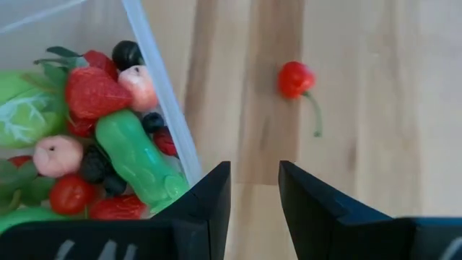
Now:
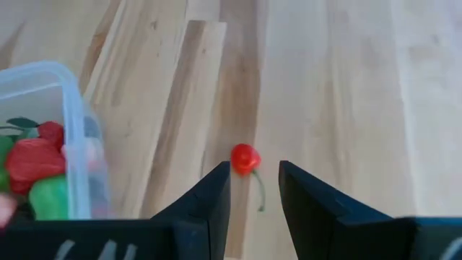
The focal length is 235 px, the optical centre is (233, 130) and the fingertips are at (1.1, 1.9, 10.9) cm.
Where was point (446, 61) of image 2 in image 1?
out of view
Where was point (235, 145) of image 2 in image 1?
[284, 64]
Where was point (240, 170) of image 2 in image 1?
[289, 93]
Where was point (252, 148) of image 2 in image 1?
[304, 67]
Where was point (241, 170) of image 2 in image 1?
[290, 92]
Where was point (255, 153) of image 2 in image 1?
[308, 72]
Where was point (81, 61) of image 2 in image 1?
out of view
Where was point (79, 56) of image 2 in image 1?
out of view
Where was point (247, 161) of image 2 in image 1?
[298, 82]
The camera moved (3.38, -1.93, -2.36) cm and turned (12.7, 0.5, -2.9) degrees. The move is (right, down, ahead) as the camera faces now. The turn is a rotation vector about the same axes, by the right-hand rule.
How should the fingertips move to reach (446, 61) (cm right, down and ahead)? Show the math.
Match in image 1: out of view, so can't triangulate
Depth by eye: about 22.4 cm
Right of the camera: about 20.6 cm
Down from the camera: about -6.7 cm
Offset = (right, down, depth) - fingertips = (20.6, -6.7, 22.4) - (1.1, 1.9, 10.9) = (19.5, -8.6, 11.5) cm
Between the fingers? no
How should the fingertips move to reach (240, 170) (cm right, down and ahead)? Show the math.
Match in image 1: (289, 93)
Lens distortion: small
With the camera's turn undone = (289, 93) rotated by (-12.7, -0.5, 2.9) degrees = (287, 148)
Parallax in x = 287 - 240 = 47 px
Pixels from centre = 287 - 233 = 54 px
Depth = (focal length * move right - pixels from centre * move ahead) / parallax = (235 * 3.38 - 54 * (-2.36)) / 47 = (794.3 - (-127.44)) / 47 = 921.74 / 47 = 19.6 cm
Right of the camera = (x - centre x) * depth / focal length = (240 - 233) * 19.6 / 235 = 0.6 cm
Down from the camera = (y - centre y) * depth / focal length = (170 - 130) * 19.6 / 235 = 3.3 cm
Offset = (right, down, depth) - fingertips = (0.6, 3.3, 19.6) - (1.1, 1.9, 10.9) = (-0.5, 1.4, 8.7) cm
Between the fingers? no
